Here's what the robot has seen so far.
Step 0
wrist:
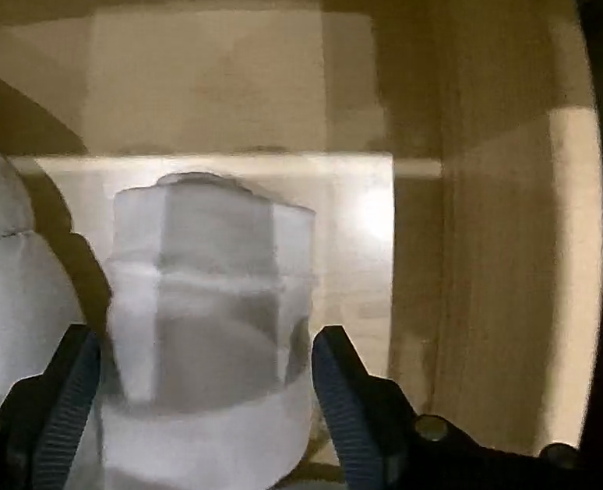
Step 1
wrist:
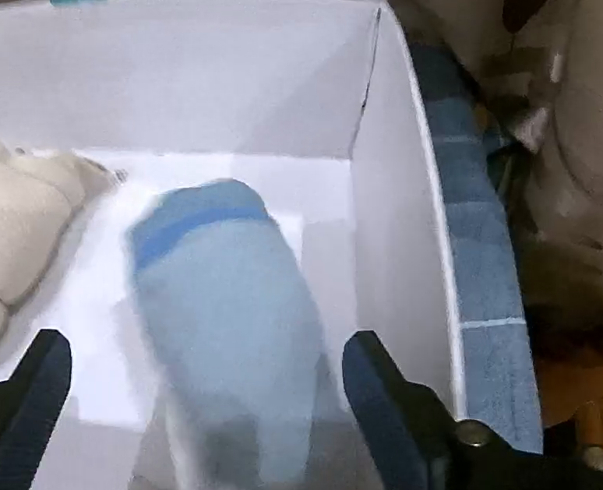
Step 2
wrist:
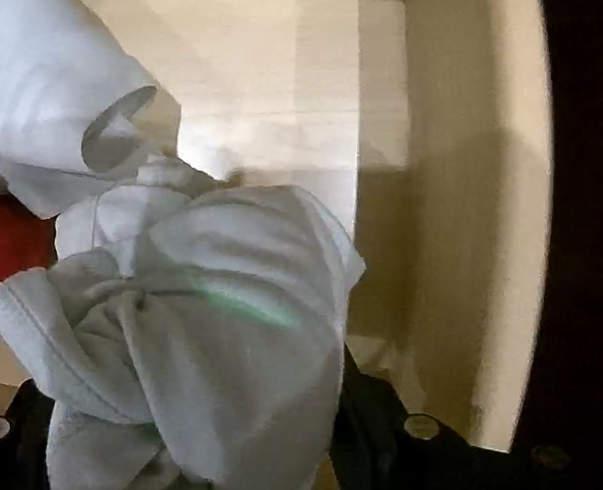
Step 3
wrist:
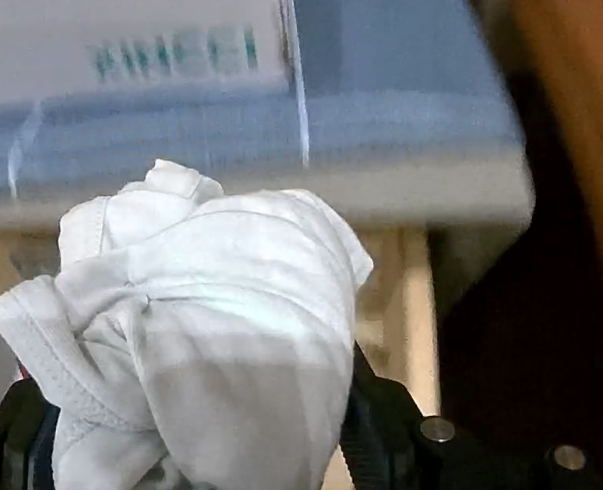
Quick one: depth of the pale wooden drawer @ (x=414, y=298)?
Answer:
232 mm
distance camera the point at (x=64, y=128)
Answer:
191 mm
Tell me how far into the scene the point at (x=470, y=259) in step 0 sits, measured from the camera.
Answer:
159 mm
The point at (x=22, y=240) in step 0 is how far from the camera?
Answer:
121 mm
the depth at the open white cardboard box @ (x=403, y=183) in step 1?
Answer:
182 mm
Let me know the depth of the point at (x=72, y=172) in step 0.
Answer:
153 mm
